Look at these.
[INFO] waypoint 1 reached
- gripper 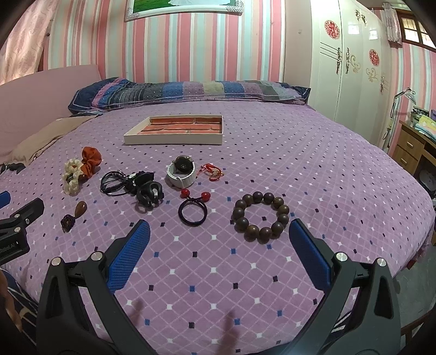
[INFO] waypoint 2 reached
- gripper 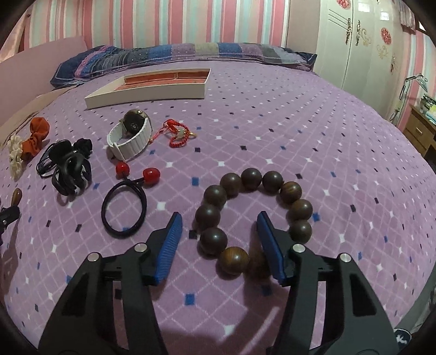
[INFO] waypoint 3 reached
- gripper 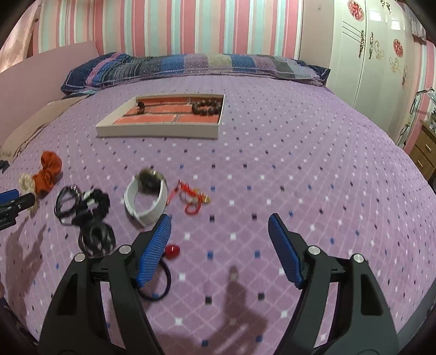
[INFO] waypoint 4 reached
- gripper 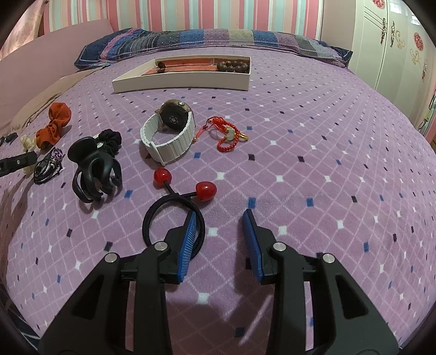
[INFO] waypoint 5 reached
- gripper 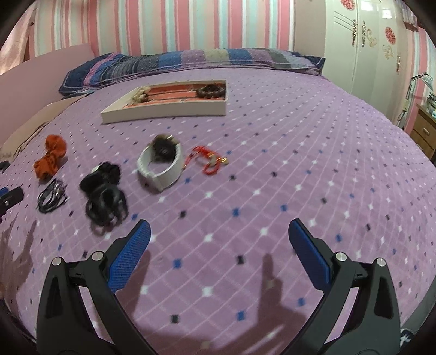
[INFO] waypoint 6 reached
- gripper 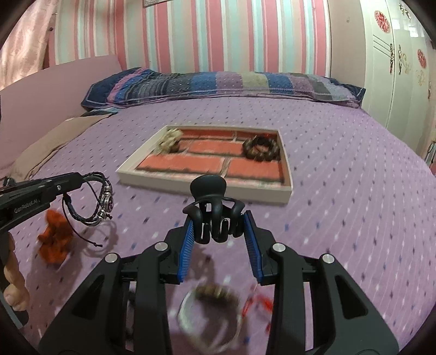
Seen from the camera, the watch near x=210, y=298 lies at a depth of 138 mm.
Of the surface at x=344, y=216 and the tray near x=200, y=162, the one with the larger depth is the tray near x=200, y=162.
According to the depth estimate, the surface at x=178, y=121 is 617 mm from the camera.
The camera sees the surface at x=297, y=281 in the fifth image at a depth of 112 mm.
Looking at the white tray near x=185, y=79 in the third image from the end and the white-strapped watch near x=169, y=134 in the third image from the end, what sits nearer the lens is the white-strapped watch.
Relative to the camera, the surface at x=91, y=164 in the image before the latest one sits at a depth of 232 mm.
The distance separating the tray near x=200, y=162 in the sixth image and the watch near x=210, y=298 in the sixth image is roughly 279 mm.
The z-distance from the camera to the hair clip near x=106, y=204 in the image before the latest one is 138 mm.
